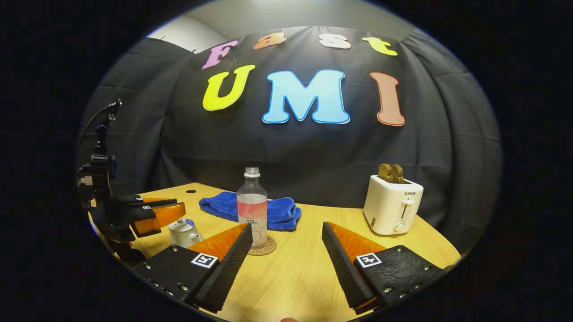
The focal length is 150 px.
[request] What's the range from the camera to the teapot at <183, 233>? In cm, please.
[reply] 18.4 centimetres
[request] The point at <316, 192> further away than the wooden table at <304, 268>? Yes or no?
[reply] yes
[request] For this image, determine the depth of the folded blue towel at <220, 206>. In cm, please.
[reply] 42.8 centimetres
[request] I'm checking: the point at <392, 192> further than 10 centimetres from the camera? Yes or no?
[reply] yes
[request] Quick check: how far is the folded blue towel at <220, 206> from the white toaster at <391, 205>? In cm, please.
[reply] 50.5 centimetres
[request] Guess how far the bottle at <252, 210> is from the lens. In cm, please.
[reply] 23.5 centimetres
